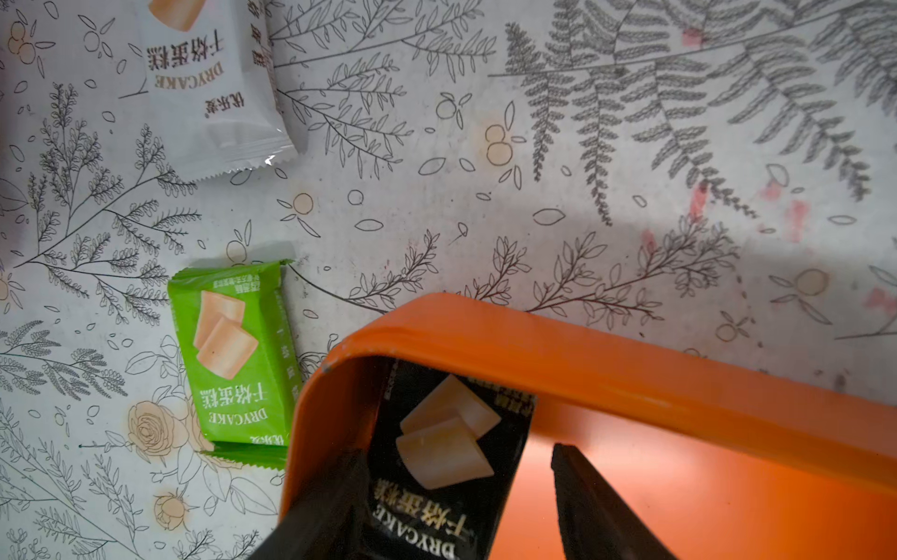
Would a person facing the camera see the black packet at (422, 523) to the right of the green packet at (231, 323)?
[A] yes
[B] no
B
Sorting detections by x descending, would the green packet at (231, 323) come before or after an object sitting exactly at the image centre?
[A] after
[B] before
A
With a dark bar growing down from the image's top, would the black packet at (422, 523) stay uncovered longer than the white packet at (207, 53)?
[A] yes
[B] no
A
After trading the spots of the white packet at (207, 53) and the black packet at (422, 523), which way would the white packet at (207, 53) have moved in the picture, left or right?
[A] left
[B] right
B
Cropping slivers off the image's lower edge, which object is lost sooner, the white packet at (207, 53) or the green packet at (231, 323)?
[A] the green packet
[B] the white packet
A
